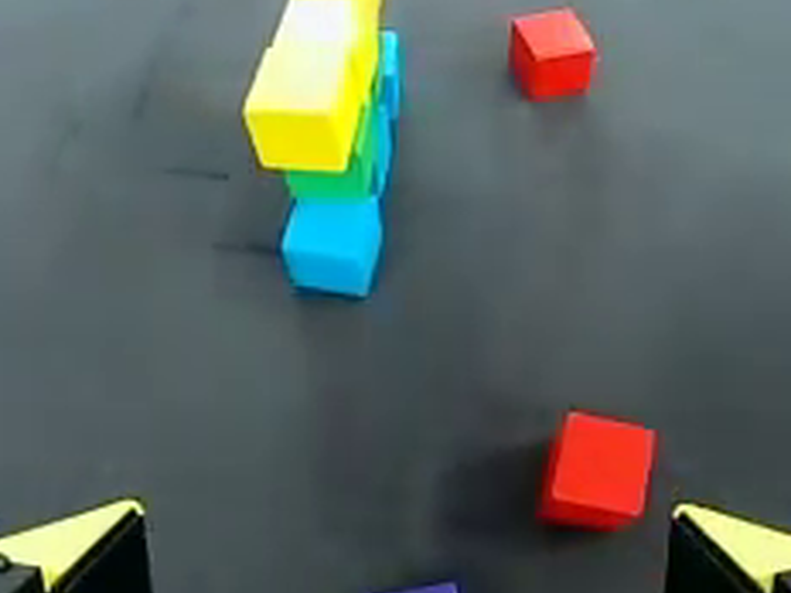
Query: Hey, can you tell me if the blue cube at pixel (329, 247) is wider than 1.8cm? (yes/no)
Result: Yes.
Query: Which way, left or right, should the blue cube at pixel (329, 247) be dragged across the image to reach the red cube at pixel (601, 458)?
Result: right
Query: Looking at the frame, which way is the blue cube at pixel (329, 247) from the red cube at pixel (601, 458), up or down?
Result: up
